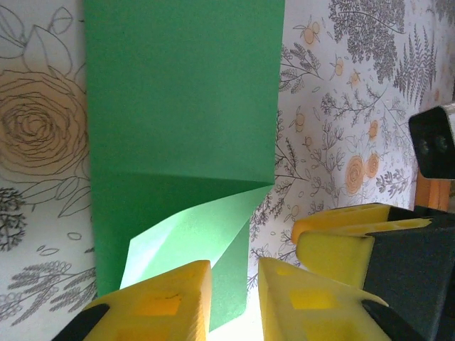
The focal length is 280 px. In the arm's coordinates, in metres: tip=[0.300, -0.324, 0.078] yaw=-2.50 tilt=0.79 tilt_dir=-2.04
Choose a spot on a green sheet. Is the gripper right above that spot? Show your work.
Green sheet: at (183, 72)
Where the gripper would land: (163, 234)
Offset right in the image ≈ 0.018 m
Offset up in the image ≈ 0.078 m
Image right, in the arm's axes = (cos(yaw), sin(yaw)) = (cos(-2.50), sin(-2.50)) = (-0.801, -0.598)
Image up, in the arm's axes = (-sin(yaw), cos(yaw)) = (0.598, -0.801)
Move = offset right × image right + offset up × image up = 0.018 × (-0.801, -0.598) + 0.078 × (0.598, -0.801) = (0.032, -0.073) m
Target = tip + move = (0.300, -0.324) + (0.032, -0.073) = (0.332, -0.397) m
Distance to move = √(0.032² + (-0.073)²) = 0.080 m
Lined up (within 0.02 m)? 0.080 ≥ 0.02, so no
